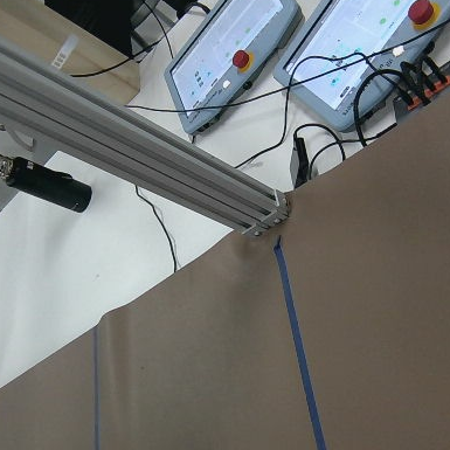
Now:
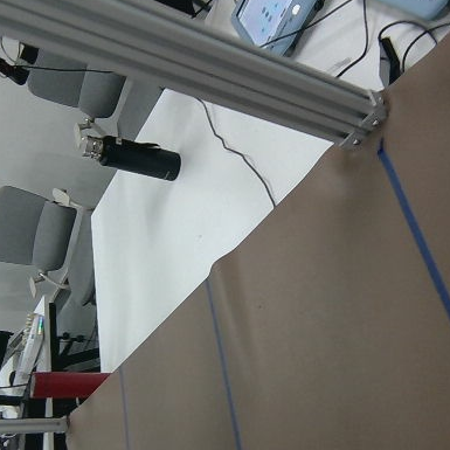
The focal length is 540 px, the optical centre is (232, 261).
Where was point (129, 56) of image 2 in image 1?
[48, 127]
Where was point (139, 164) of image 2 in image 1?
[47, 191]
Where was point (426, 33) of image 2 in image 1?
[335, 143]
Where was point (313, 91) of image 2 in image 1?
[223, 185]
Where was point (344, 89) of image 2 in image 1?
[252, 187]
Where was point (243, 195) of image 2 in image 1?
[147, 246]
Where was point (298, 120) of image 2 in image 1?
[206, 207]
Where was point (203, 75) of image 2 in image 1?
[121, 155]
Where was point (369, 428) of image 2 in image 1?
out of view
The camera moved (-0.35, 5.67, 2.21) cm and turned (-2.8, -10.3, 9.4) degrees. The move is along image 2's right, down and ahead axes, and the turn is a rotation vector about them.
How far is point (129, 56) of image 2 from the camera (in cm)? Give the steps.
In image 1: (48, 127)
Lens distortion: small
Without the rotation = (48, 127) rotated by (2.8, 10.3, -9.4) degrees = (129, 129)
Shift in y = 129 - 56 = 73 px
Pixels from centre = 129 - 261 = -132 px
Depth = (focal length * move down - pixels from centre * move ahead) / shift = (540 * 5.67 - (-132) * 2.21) / 73 = (3061.8 - (-291.72)) / 73 = 3353.52 / 73 = 45.9 cm
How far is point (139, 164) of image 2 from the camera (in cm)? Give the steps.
In image 1: (47, 191)
Lens distortion: small
Without the rotation = (47, 191) rotated by (2.8, 10.3, -9.4) degrees = (139, 190)
Shift in y = 190 - 164 = 26 px
Pixels from centre = 190 - 261 = -71 px
Depth = (focal length * move down - pixels from centre * move ahead) / shift = (540 * 5.67 - (-71) * 2.21) / 26 = (3061.8 - (-156.91)) / 26 = 3218.71 / 26 = 123.8 cm
